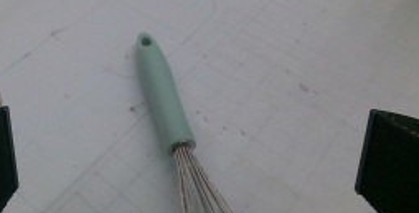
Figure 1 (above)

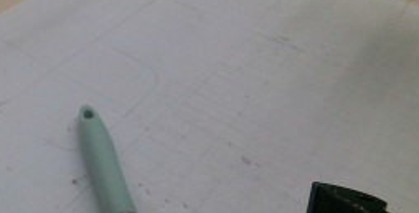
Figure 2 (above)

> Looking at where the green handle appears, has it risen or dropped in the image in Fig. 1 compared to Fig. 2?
Risen
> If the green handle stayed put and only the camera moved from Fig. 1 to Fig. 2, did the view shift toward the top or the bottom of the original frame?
The top
